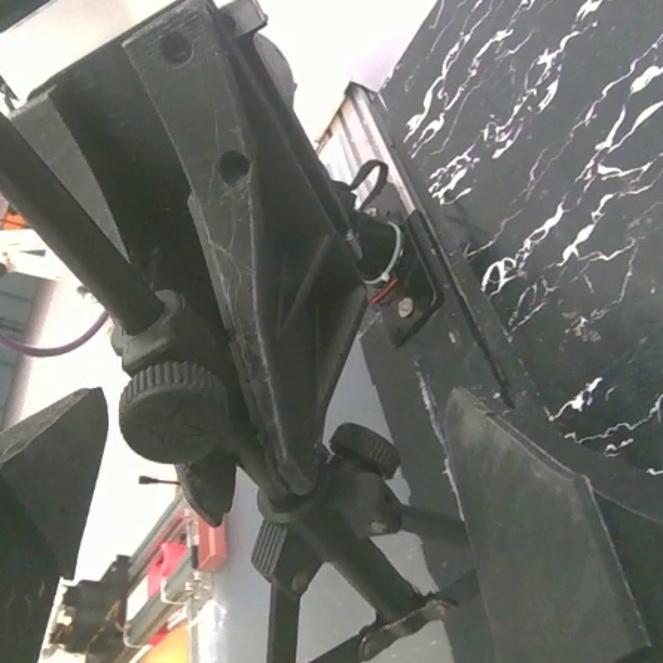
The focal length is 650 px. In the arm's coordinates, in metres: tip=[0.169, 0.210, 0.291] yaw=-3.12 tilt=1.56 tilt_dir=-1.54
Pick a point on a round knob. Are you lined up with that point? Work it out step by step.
Round knob: pixel (171, 409)
Going straight down, the gripper lands at: (276, 395)
Offset right in the picture ~ 0.003 m
Offset up in the picture ~ -0.012 m
Picture right, in the arm's axes = (cos(yaw), sin(yaw)) = (cos(-3.12), sin(-3.12)) = (-1.000, -0.022)
Picture up, in the arm's axes = (-sin(yaw), cos(yaw)) = (0.022, -1.000)
Move = offset right * picture right + offset up * picture up = 0.003 * (-1.000, -0.022) + (-0.012) * (0.022, -1.000) = (-0.003, 0.012) m
Target = tip + move = (0.169, 0.210) + (-0.003, 0.012) = (0.166, 0.222) m
Distance to move = sqrt((-0.003)**2 + 0.012**2) = 0.012 m
Lined up (within 0.02 m)? 0.012 < 0.02, so yes
